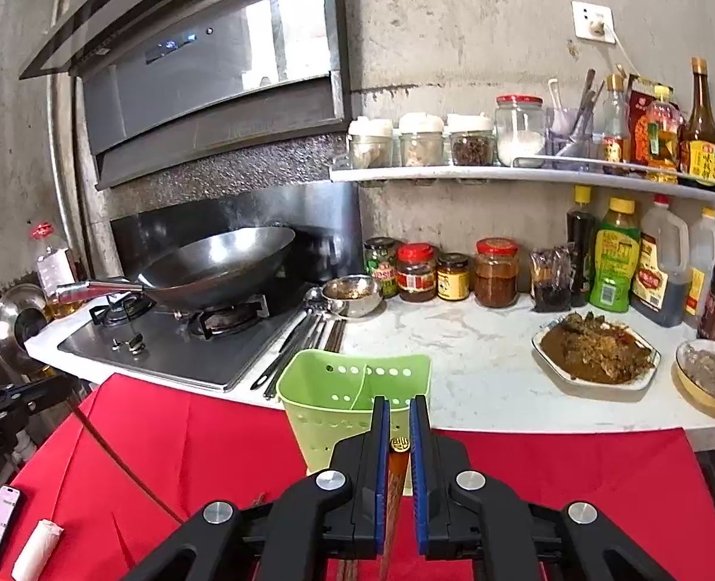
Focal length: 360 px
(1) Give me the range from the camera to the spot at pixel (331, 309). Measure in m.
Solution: The camera sees the spot at pixel (331, 309) at a depth of 0.734 meters.
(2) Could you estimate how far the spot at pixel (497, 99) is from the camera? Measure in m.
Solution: From where the picture was taken, the spot at pixel (497, 99) is about 0.551 meters away.
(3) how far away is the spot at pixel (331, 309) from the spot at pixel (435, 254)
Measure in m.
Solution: A string stretched from the spot at pixel (435, 254) to the spot at pixel (331, 309) would measure 0.259 meters.
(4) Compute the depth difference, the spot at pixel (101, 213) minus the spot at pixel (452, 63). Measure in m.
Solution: The distance from the camera to the spot at pixel (101, 213) exceeds that to the spot at pixel (452, 63) by 0.468 meters.
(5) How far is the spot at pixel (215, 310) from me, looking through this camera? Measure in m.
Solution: The spot at pixel (215, 310) appears at a camera distance of 0.705 meters.
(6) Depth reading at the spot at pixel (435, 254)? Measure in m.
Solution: The estimated depth of the spot at pixel (435, 254) from the camera is 0.789 meters.
